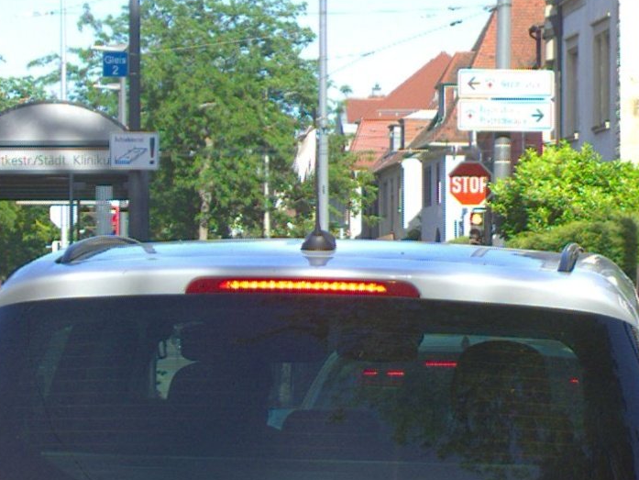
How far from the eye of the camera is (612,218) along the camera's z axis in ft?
165

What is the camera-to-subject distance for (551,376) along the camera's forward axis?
5.93 metres

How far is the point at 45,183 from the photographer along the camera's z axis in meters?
35.4

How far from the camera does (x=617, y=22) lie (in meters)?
71.3

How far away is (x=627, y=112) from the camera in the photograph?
231 ft

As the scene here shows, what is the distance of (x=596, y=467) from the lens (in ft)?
19.5
